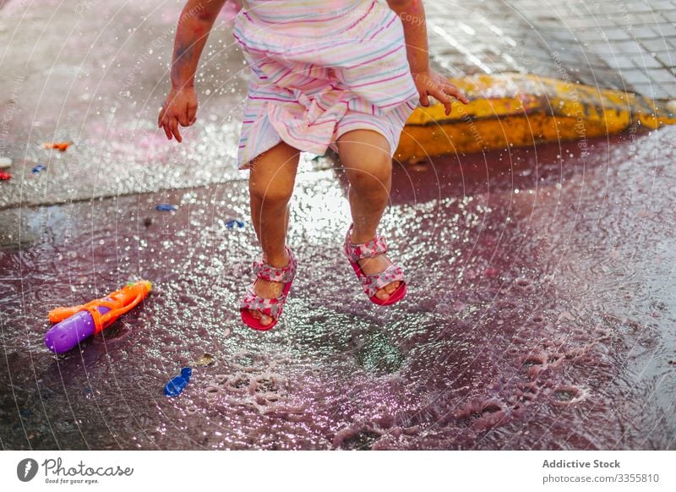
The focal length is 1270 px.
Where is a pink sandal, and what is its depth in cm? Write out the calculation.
Location: (266, 303)
Edges: (250, 327), (290, 248)
Size in the image = sqrt((290 - 250)^2 + (327 - 248)^2) = 89 px
Actual size: about 13.1 cm
Depth = focal length * actual size / size in the image = 1270 * 13.1 / 89 = 186.9 cm
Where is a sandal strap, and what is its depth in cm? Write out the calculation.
Location: (275, 271)
Edges: (253, 272), (297, 266)
Size in the image = sqrt((297 - 253)^2 + (272 - 266)^2) = 44 px
Actual size: about 6.4 cm
Depth = focal length * actual size / size in the image = 1270 * 6.4 / 44 = 184.7 cm
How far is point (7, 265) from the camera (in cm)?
215.0
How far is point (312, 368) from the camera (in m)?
1.89
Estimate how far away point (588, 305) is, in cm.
197.5
